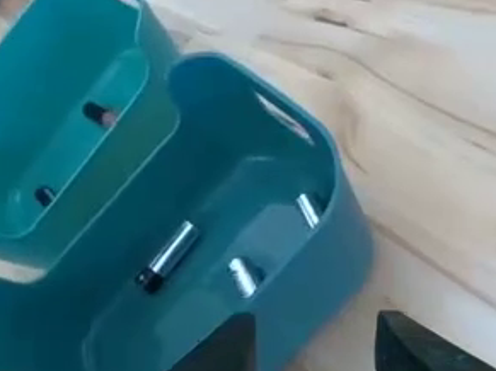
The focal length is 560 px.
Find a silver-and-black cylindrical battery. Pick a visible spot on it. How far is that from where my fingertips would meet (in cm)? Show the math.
Where the fingertips would meet: at (313, 340), depth ≈ 10.9 cm
Silver-and-black cylindrical battery: at (173, 254), depth ≈ 33.0 cm
Forward = object depth − fingertip depth = 33.0 − 10.9 = 22.1 cm
Right of the fingertips ≈ -6.2 cm
Down from the fingertips ≈ -1.4 cm
Straight-line distance = √(forward² + right² + down²) = √(22.1² + (-6.2)² + (-1.4)²) = 23.0 cm
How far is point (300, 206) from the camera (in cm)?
30.3
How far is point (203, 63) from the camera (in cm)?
28.0
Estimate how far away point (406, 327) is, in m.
0.098
